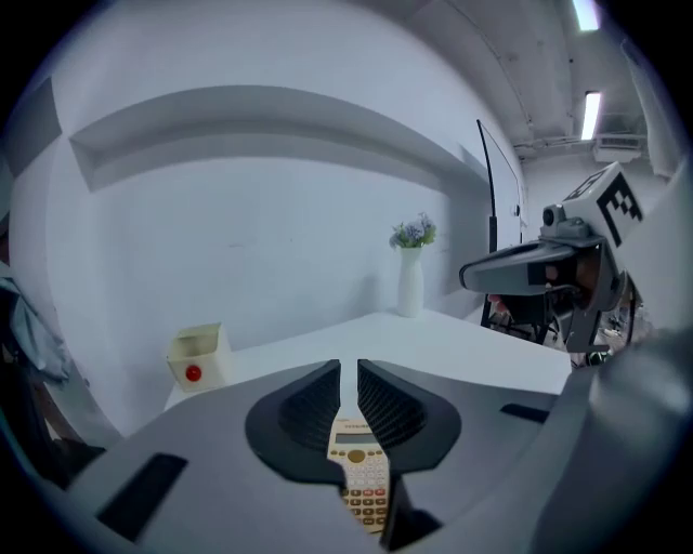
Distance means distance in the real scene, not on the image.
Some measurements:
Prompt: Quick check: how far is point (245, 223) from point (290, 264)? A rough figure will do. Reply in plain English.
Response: Point (245, 223) and point (290, 264) are 0.20 m apart.

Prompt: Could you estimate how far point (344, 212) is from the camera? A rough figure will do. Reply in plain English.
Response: The camera's distance to point (344, 212) comes out to 0.60 m.

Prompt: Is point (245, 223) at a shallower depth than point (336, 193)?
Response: Yes

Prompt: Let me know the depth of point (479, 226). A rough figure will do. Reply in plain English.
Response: Point (479, 226) has a depth from the camera of 1.21 m.

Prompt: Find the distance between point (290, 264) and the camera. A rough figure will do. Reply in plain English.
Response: Seen from the camera, point (290, 264) lies at a depth of 0.53 m.

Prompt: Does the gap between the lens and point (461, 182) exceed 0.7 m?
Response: Yes

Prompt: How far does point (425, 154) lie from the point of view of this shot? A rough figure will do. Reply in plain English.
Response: In camera coordinates, point (425, 154) has a depth of 0.68 m.

